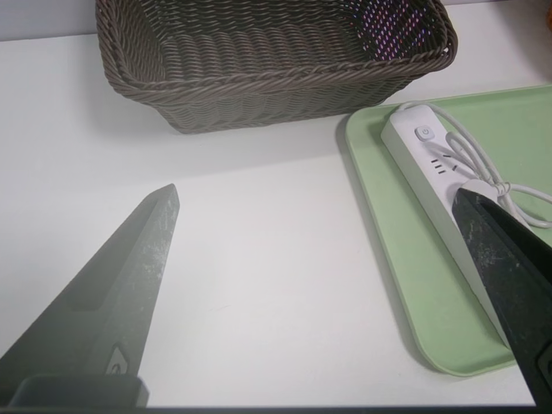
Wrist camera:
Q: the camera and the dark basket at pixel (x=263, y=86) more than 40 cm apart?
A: No
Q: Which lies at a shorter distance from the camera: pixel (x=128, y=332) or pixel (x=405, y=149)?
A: Pixel (x=128, y=332)
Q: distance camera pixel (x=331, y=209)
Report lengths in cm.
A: 35.2 cm
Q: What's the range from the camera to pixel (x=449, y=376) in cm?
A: 29.1 cm
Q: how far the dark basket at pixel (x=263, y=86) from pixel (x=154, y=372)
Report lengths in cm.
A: 23.4 cm
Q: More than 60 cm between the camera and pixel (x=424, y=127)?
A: No
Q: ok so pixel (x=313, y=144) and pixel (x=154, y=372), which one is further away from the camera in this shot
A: Pixel (x=313, y=144)
